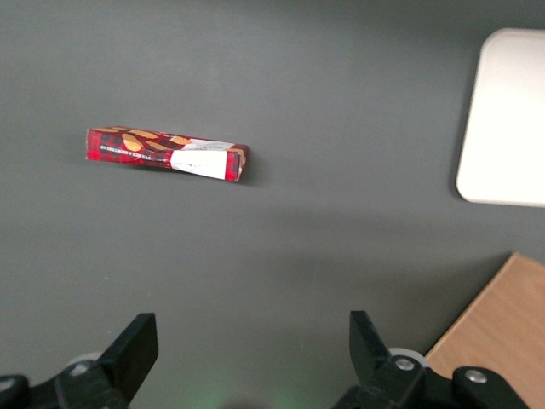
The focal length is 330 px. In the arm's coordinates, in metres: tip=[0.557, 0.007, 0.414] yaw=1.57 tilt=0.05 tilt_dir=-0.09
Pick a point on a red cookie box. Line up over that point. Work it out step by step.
Red cookie box: pixel (167, 154)
Spot straight below the gripper: (267, 186)
Error right in the picture ≈ -0.133 m
Error up in the picture ≈ 0.062 m
Picture right, in the arm's axes = (cos(yaw), sin(yaw)) = (cos(1.57), sin(1.57)) = (0.001, 1.000)
Picture up, in the arm's axes = (-sin(yaw), cos(yaw)) = (-1.000, 0.001)
Move = error right * picture right + error up * picture up = -0.133 * (0.001, 1.000) + 0.062 * (-1.000, 0.001) = (-0.062, -0.133) m
Target = tip + move = (0.557, 0.007) + (-0.062, -0.133) = (0.495, -0.126) m
Distance to move = sqrt((-0.062)^2 + (-0.133)^2) = 0.147 m
Lined up to begin with (within 0.02 m)? 0.147 >= 0.02, so no
